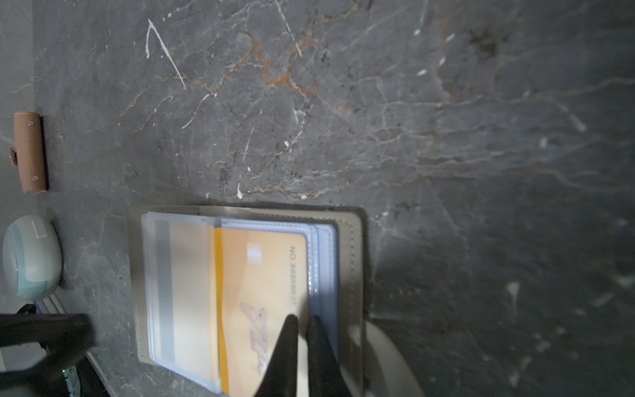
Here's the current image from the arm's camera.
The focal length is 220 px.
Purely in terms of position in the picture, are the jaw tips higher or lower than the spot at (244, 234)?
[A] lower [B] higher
A

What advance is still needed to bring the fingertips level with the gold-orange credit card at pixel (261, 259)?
2.0 cm

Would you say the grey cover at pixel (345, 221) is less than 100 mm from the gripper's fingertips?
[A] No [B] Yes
B

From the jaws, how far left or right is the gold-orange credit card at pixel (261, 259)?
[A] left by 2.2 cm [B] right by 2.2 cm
A

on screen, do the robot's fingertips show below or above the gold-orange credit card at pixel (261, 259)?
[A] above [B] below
B

